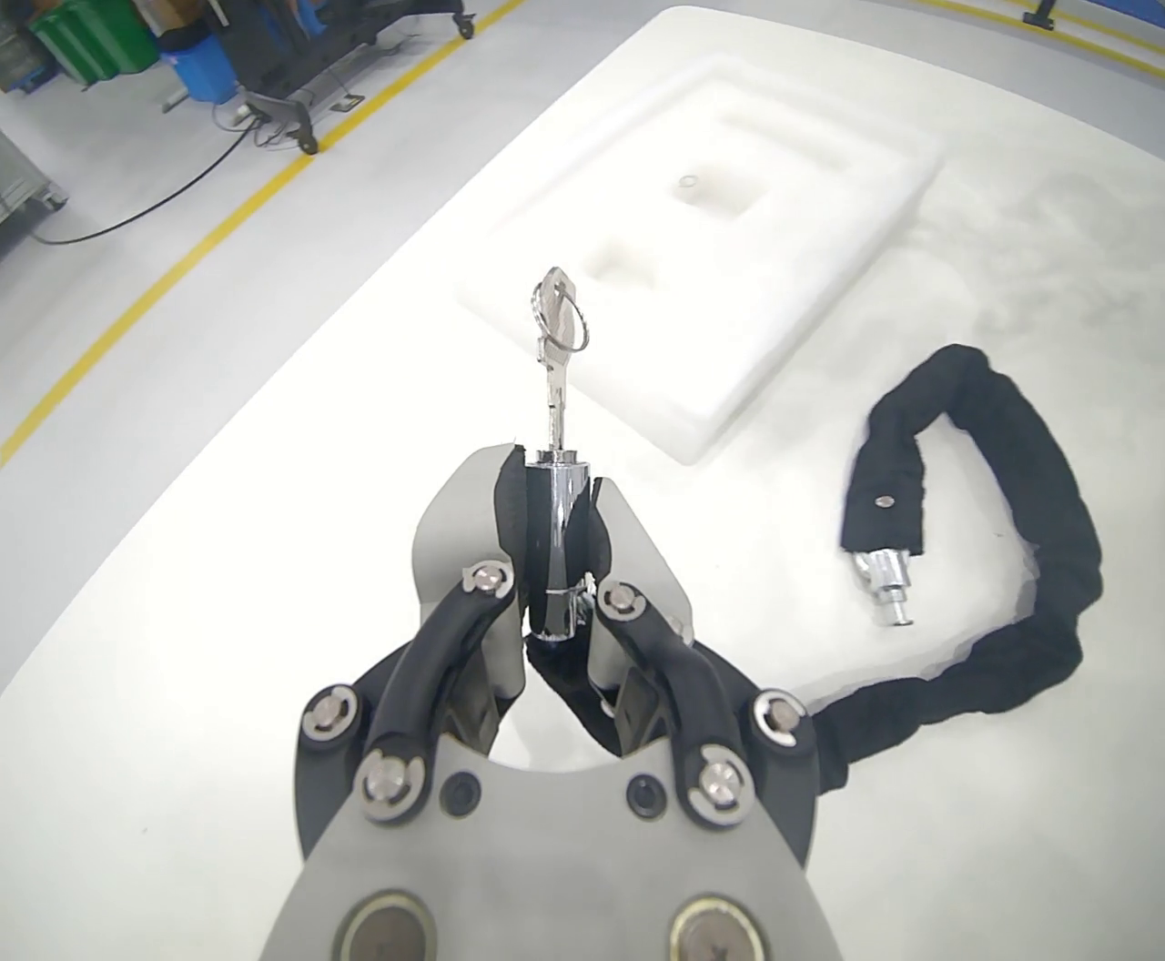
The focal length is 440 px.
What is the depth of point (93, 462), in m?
1.11
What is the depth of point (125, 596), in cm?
23.6
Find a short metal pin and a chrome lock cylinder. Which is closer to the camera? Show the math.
Short metal pin: pixel (887, 588), depth ≈ 19.6 cm
Chrome lock cylinder: pixel (555, 511), depth ≈ 11.1 cm
Depths: 11.1 < 19.6
Closer to the camera: chrome lock cylinder
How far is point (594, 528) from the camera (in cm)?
10.9
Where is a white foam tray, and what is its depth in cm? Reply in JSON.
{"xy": [729, 208], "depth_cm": 27.8}
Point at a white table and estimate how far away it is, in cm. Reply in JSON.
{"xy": [228, 545], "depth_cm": 24.3}
